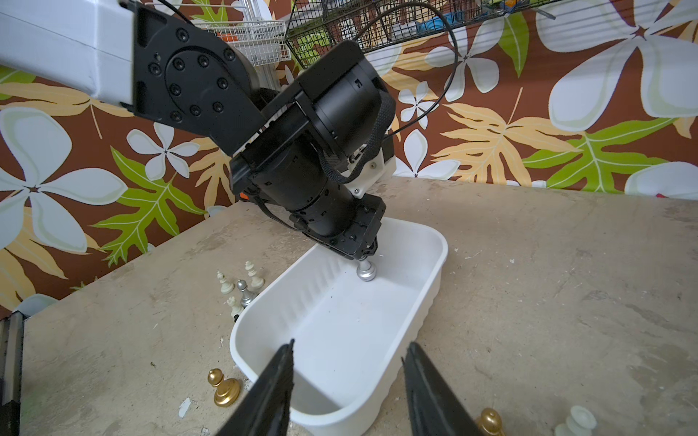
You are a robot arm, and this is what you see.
When you look at this photo, can you tell me which of the two, the gold pawn at pixel [224, 387] or the spot at [313, 295], is positioned farther away from the camera that took it? Tell me briefly.
Answer: Probably the spot at [313, 295].
Estimate how far from the lens the spot at [106, 29] is. Answer in centimeters. Roughly is fine. Tell me briefly.
Answer: 13 cm or so.
How far back from the lens is the spot at [192, 170]? Answer in centimeters. Roughly is fine. Tell me briefly.
Answer: It's roughly 68 cm from the lens.
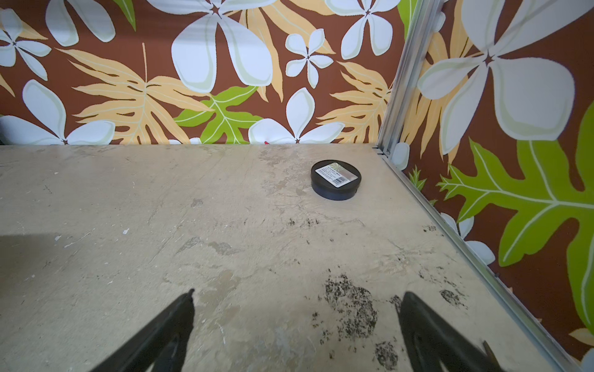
When you look at this photo, can you tell me which of the two, the spot at [420, 293] or the spot at [464, 111], is positioned farther away from the camera that took it? Tell me briefly.
Answer: Probably the spot at [464, 111].
Estimate how far from the lens the white label at pixel [336, 178] is. Answer in centimeters. Roughly is fine. Tell me briefly.
Answer: 33 cm or so.
How far back from the lens is the spot at [224, 156]? Answer in centimeters. Roughly is fine. Tell me briefly.
Answer: It's roughly 41 cm from the lens.
